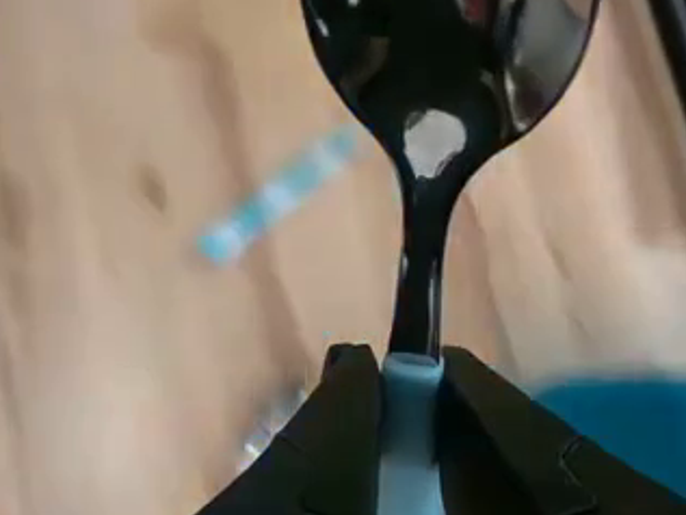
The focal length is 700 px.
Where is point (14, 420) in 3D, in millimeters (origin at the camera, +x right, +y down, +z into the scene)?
(-145, 72, 312)

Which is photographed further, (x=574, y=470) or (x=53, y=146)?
(x=53, y=146)

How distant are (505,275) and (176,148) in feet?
0.561

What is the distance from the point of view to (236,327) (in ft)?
1.077

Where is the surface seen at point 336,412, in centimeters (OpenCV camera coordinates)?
(-0.1, 1.8, 8.2)

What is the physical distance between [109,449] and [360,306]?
0.427 ft

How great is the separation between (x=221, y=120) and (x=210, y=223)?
0.052 meters

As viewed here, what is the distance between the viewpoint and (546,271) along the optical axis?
0.349m

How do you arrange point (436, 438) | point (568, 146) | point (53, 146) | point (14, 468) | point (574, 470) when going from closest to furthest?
point (574, 470) → point (436, 438) → point (14, 468) → point (53, 146) → point (568, 146)

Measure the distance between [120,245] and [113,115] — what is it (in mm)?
63

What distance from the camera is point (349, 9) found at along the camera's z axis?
10.1cm

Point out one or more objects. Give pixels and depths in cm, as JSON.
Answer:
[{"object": "blue-handled spoon", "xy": [440, 35], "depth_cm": 10.1}]

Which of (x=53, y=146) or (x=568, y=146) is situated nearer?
(x=53, y=146)

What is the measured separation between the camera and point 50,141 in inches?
13.14

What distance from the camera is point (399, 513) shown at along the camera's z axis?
0.096 m

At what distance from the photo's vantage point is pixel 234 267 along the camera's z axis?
33.3cm

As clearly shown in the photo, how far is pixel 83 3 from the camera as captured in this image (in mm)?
346

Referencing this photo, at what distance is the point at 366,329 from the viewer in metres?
0.335
